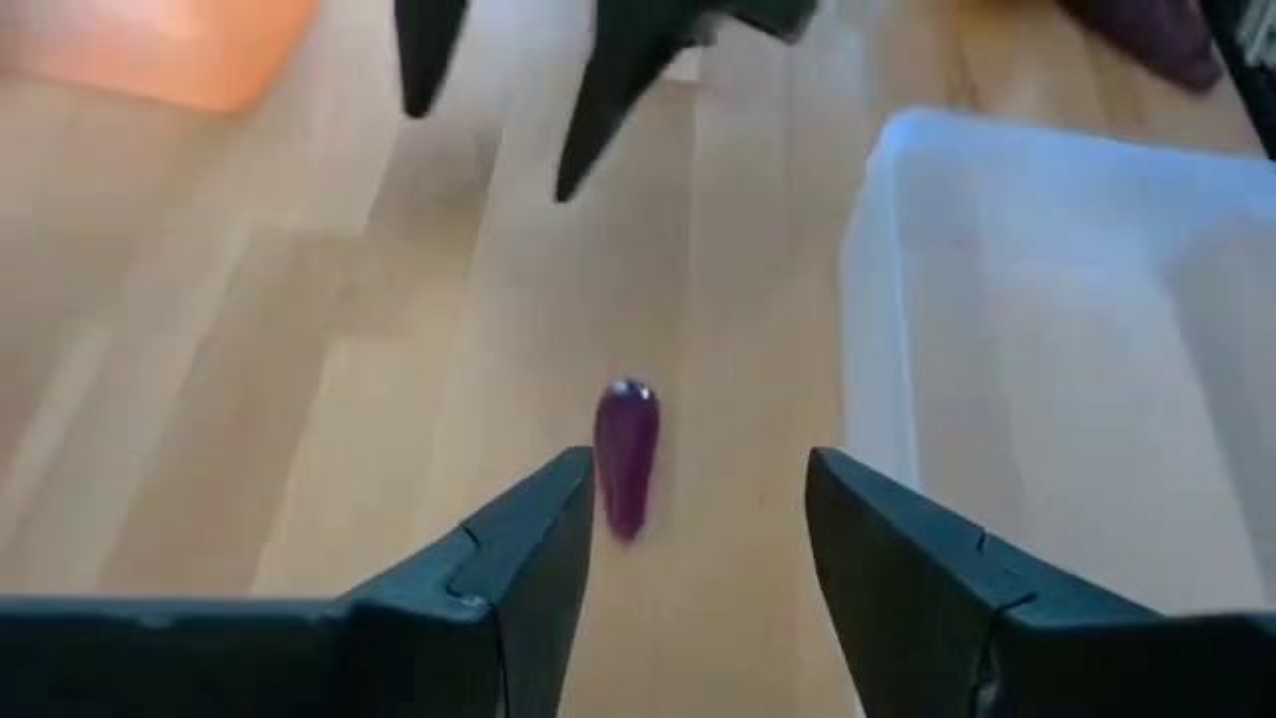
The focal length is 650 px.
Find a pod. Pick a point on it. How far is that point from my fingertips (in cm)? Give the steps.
Where the fingertips would meet: at (703, 478), depth ≈ 11.0 cm
Pod: at (627, 457), depth ≈ 22.9 cm
Forward = object depth − fingertip depth = 22.9 − 11.0 = 11.9 cm
Right of the fingertips ≈ -1.6 cm
Down from the fingertips ≈ 1.3 cm
Straight-line distance = √(forward² + right² + down²) = √(11.9² + (-1.6)² + 1.3²) = 12.1 cm
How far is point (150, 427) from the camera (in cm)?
23.4
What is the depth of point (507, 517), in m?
0.077
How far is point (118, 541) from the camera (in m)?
0.217
